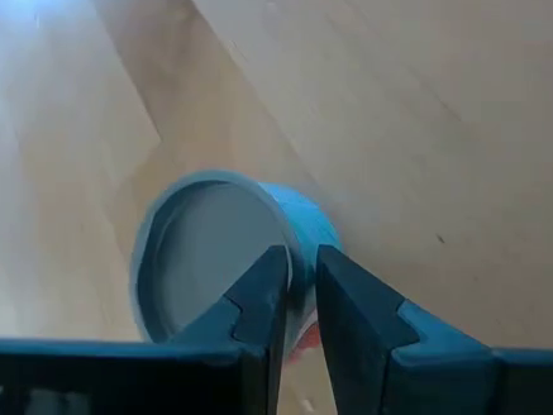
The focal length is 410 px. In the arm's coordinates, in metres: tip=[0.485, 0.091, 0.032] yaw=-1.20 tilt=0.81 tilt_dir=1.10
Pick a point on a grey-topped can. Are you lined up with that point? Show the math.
Grey-topped can: at (214, 257)
Going straight down, the gripper lands at: (344, 266)
Offset right in the picture ≈ -0.027 m
Offset up in the picture ≈ 0.002 m
Picture right, in the arm's axes = (cos(yaw), sin(yaw)) = (cos(-1.20), sin(-1.20)) = (0.362, -0.932)
Picture up, in the arm's axes = (-sin(yaw), cos(yaw)) = (0.932, 0.362)
Move = offset right × picture right + offset up × picture up = -0.027 × (0.362, -0.932) + 0.002 × (0.932, 0.362) = (-0.008, 0.026) m
Goal = tip + move = (0.485, 0.091) + (-0.008, 0.026) = (0.477, 0.117) m
Distance to move = √((-0.008)² + 0.026²) = 0.027 m
Lined up (within 0.02 m)? 0.027 ≥ 0.02, so no
